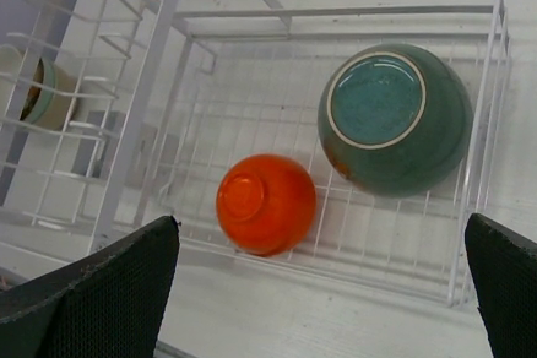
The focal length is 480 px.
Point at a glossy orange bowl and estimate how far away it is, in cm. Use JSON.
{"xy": [265, 199], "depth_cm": 46.4}
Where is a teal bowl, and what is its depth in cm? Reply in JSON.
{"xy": [394, 106], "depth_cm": 41.3}
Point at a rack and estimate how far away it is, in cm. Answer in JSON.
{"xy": [191, 87], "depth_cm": 65.9}
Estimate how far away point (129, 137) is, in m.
0.36
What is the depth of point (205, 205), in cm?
60.1
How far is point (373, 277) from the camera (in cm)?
49.8
